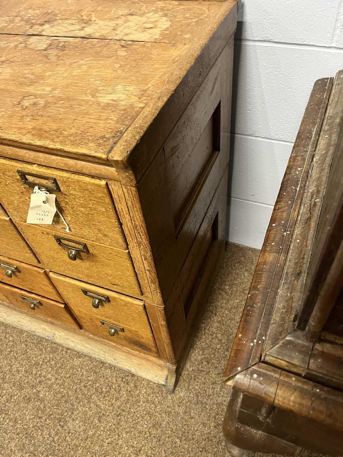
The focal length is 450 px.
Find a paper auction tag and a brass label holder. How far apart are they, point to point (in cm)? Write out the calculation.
Paper auction tag: pixel (41, 209), depth ≈ 70.7 cm
Brass label holder: pixel (40, 185), depth ≈ 68.7 cm
Difference in the image plane ≈ 3.6 cm
Depth difference = 70.7 - 68.7 = 2.0 cm
Total distance = √(difference in the image plane² + depth difference²) = √(3.6² + 2.0²) = 4.1 cm
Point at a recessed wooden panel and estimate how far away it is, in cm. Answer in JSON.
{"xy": [193, 144], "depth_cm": 83.5}
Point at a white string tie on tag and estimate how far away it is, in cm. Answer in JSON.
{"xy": [57, 210], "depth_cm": 71.9}
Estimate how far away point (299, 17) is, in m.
0.852
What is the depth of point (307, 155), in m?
0.754
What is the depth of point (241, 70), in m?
0.976
